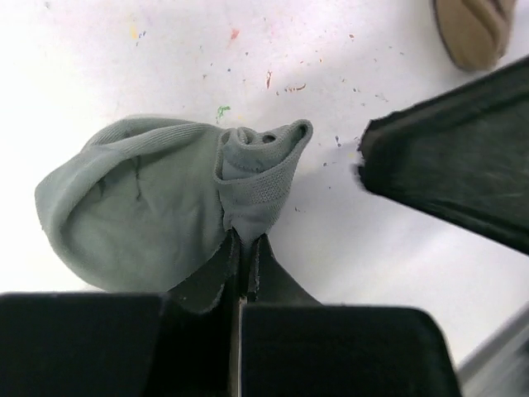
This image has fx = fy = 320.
Input: The long tan sock at pixel (474, 26) within 10 cm of the fingers' ends? Answer yes or no.
Output: no
